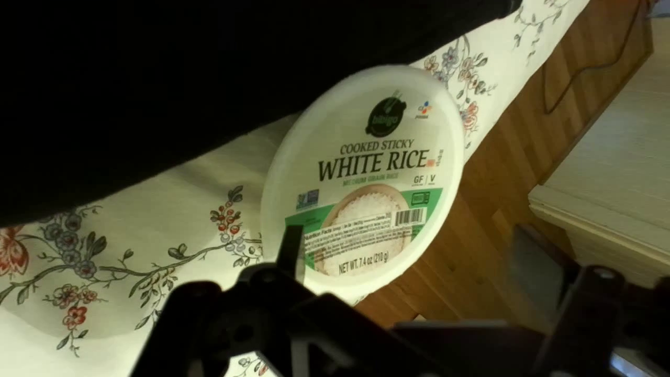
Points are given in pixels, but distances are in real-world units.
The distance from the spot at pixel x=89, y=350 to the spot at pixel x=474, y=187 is 4.8 ft.
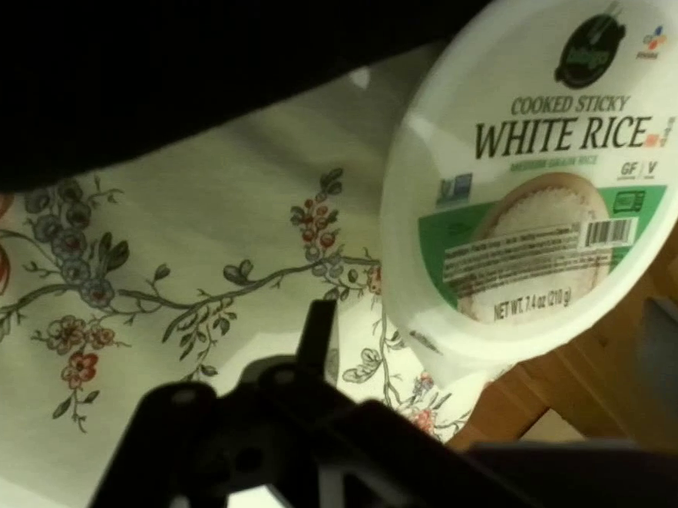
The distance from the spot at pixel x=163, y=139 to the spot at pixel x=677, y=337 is 0.4 ft.
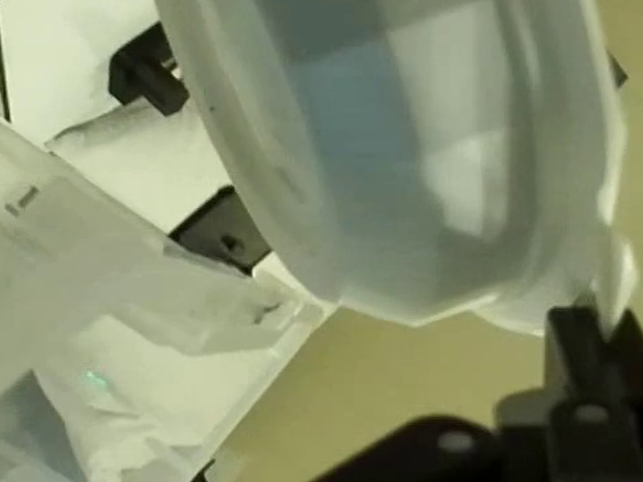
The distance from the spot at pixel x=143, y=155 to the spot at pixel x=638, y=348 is 2.4 ft.
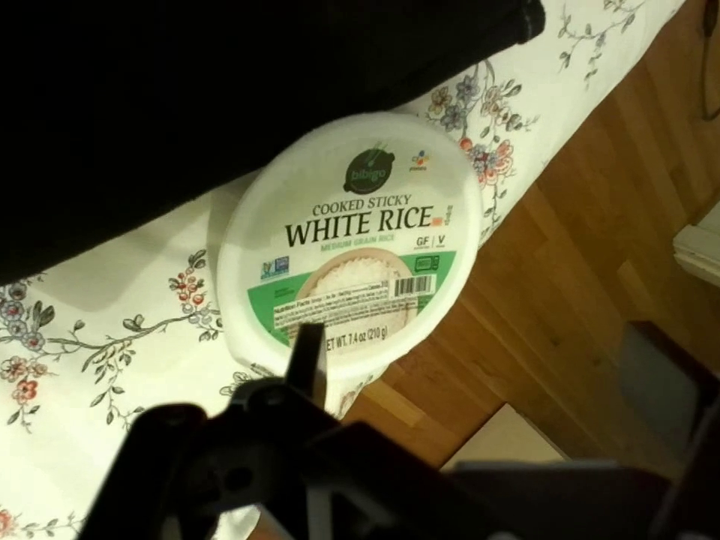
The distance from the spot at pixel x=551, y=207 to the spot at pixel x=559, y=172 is 0.3 ft.
